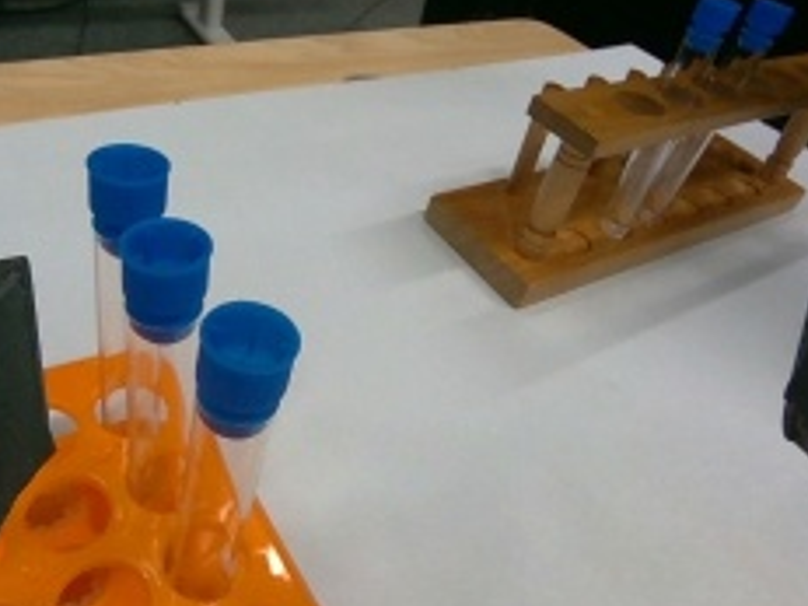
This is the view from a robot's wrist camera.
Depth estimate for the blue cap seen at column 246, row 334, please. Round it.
around 12 cm
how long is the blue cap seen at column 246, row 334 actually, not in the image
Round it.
around 2 cm
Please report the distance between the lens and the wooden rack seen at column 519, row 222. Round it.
around 35 cm
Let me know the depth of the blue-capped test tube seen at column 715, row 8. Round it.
around 30 cm
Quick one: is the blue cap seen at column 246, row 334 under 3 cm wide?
yep
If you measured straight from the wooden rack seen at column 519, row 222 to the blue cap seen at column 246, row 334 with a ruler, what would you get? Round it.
around 25 cm
